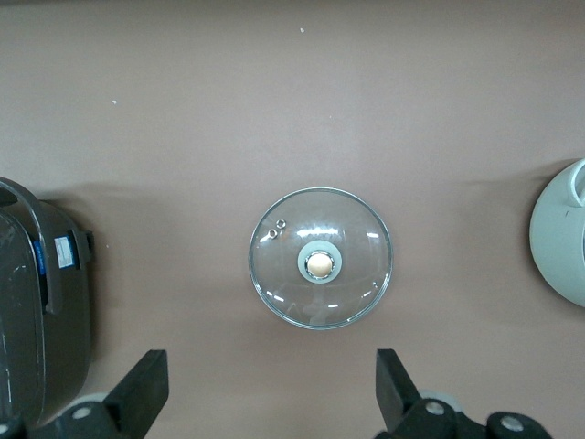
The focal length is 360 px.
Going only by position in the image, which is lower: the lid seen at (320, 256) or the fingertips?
The fingertips are lower in the image.
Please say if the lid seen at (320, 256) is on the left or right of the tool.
Right!
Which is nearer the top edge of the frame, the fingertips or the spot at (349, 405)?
The fingertips are nearer the top of the frame than the spot at (349, 405).
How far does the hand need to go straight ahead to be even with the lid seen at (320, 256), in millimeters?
Estimated 382 millimeters.
